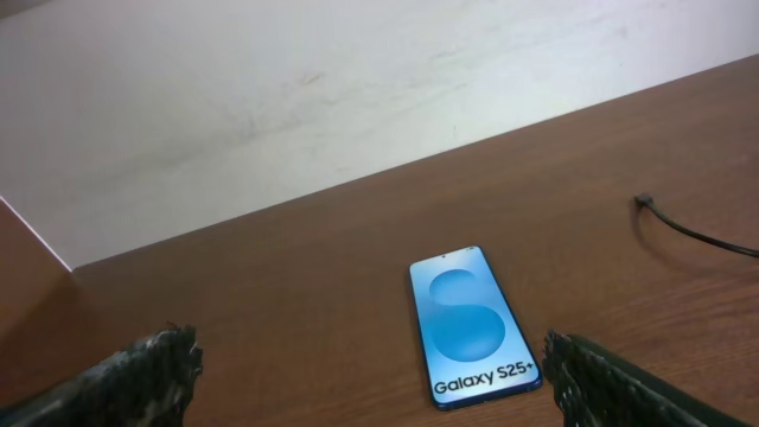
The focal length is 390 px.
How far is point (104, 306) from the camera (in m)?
0.527
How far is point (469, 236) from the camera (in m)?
0.416
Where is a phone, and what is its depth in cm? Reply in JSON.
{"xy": [483, 368], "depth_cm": 27.6}
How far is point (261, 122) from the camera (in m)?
0.581
